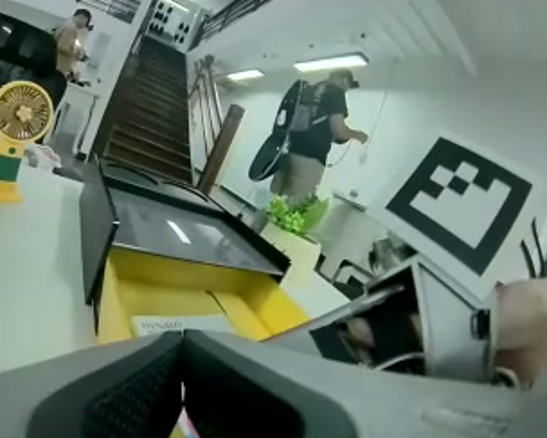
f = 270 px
The spot at (78,273) has a depth from the camera of 0.207 metres.
Of the spot at (234,296) and the spot at (396,334), the shallower in depth is the spot at (396,334).
The z-distance from the camera to the spot at (69,2) is 3.711 metres.
